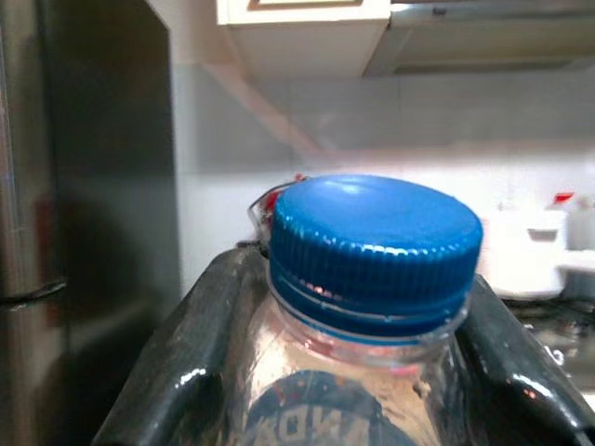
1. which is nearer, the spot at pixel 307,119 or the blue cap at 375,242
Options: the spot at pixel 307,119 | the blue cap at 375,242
the blue cap at 375,242
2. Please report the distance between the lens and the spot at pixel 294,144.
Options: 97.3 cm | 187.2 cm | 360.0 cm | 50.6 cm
97.3 cm
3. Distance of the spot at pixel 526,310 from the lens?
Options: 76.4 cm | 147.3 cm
76.4 cm
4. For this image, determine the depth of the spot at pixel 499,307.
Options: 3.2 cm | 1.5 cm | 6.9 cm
6.9 cm
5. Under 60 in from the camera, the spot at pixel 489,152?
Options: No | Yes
Yes
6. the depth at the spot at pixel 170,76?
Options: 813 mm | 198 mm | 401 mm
813 mm
